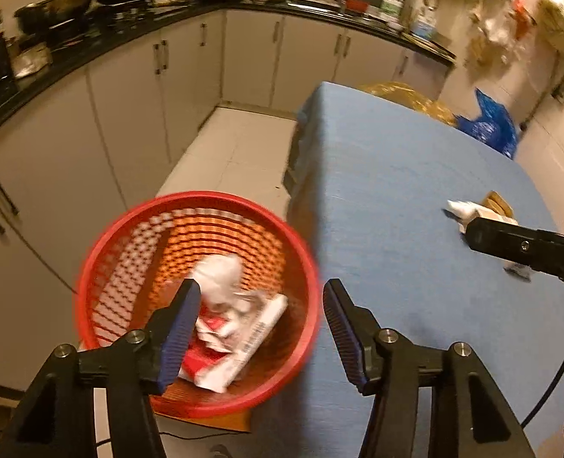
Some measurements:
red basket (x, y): (221,232)
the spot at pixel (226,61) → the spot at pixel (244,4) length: 41.1 centimeters.
